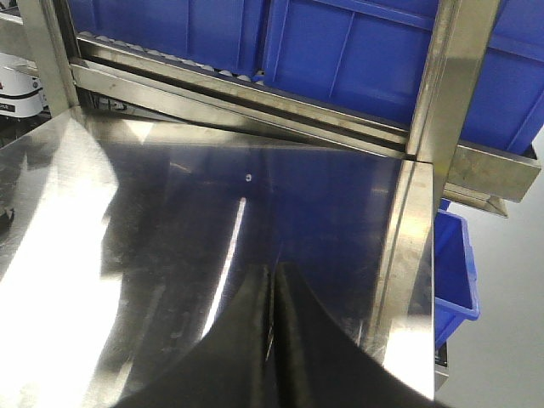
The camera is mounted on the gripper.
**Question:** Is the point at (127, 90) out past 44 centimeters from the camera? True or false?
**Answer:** True.

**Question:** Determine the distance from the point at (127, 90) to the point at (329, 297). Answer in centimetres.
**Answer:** About 51.0 centimeters.

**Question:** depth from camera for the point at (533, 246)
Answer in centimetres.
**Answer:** About 173.4 centimeters.

